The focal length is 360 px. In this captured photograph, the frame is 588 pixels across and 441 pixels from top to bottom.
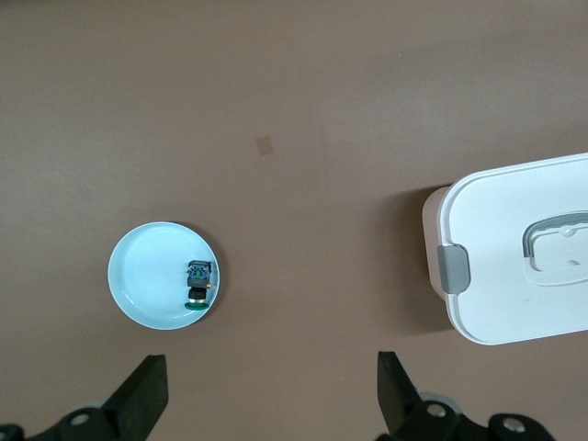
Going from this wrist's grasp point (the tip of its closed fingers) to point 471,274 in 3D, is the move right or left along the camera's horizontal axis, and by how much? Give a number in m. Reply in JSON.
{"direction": "right", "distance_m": 0.237}

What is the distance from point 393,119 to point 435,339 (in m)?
0.39

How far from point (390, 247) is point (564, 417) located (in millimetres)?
466

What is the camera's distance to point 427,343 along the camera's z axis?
2.086 ft

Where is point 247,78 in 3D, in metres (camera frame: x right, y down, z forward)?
(-0.080, -0.236, 0.573)

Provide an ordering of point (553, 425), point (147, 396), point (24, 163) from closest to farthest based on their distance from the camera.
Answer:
point (147, 396)
point (24, 163)
point (553, 425)

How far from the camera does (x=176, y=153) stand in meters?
0.58

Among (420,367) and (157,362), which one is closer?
(157,362)

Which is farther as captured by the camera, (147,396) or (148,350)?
(148,350)

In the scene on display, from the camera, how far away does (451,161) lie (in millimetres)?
598

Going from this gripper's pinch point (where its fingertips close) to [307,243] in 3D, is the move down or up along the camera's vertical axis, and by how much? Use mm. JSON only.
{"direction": "up", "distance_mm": 31}

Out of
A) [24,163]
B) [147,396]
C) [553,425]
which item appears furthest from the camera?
[553,425]

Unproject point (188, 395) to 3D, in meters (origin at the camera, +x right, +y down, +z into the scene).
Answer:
(-0.195, 0.308, 0.637)

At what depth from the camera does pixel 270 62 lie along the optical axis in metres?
0.57

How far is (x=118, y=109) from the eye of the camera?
574 mm

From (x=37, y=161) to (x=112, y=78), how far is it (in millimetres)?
186

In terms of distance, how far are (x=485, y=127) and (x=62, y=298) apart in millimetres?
778

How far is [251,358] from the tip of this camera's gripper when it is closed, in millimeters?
505

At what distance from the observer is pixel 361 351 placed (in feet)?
2.08

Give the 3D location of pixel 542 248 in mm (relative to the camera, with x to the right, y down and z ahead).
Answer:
(316, 31, 454)

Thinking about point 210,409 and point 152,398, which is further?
point 210,409

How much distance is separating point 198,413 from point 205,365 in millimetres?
95

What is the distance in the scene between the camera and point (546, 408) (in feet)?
2.15

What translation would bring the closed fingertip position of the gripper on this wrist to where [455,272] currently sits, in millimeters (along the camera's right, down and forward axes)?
(215, 0, 295)

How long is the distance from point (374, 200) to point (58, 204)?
0.53 m

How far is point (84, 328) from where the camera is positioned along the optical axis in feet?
2.03

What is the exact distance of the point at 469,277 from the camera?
0.46 metres
